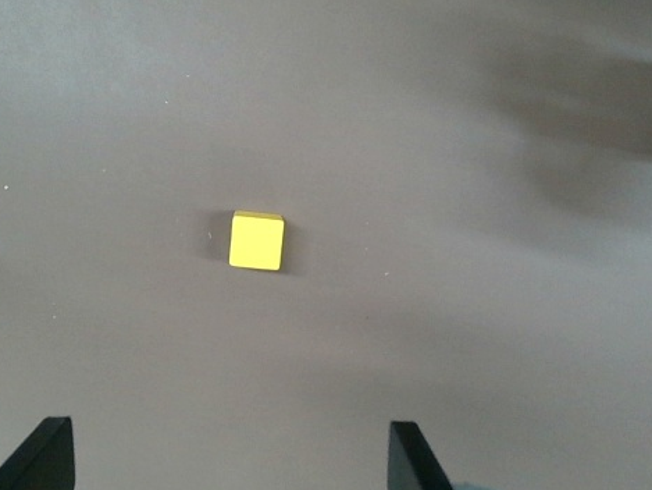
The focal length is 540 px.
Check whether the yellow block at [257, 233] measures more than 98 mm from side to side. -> No.
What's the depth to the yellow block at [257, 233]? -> About 518 mm.
